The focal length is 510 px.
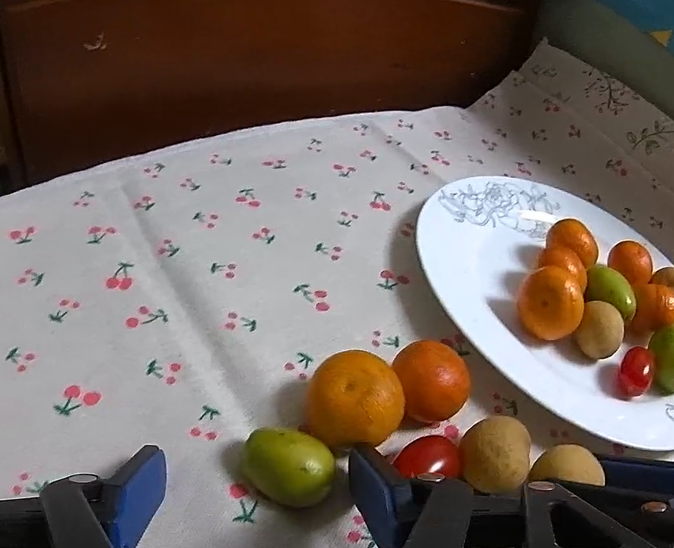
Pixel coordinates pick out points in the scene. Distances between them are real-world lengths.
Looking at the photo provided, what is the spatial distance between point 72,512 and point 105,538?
12 mm

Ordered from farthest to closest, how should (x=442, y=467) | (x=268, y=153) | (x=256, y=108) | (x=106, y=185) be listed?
(x=256, y=108) → (x=268, y=153) → (x=106, y=185) → (x=442, y=467)

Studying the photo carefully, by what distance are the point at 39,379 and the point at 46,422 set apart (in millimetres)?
22

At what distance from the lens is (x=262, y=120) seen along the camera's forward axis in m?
0.382

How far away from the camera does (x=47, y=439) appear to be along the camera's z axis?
15.4cm

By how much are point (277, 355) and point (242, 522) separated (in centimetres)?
7.2

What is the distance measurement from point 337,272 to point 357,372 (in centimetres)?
8.6

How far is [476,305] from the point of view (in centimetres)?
23.2

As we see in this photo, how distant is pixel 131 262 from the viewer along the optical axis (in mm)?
228

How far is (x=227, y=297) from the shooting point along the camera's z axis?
221 mm

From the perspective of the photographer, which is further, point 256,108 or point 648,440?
point 256,108

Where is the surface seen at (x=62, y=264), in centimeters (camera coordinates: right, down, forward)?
(-13.1, -0.7, 21.9)

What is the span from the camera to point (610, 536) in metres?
0.070

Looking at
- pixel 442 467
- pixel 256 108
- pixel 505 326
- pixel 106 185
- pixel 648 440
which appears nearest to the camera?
pixel 442 467

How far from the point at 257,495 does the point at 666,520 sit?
0.129 meters

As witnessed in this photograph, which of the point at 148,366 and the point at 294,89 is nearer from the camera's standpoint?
the point at 148,366

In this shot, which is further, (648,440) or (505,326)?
(505,326)

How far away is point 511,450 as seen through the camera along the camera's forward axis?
0.533 ft

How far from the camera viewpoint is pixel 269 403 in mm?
184

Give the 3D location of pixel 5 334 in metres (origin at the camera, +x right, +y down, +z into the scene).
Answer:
(-0.141, 0.023, 0.183)

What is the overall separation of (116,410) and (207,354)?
0.043m

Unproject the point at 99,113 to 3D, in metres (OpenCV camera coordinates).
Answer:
(-0.161, -0.117, 0.316)

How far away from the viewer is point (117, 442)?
0.160 m
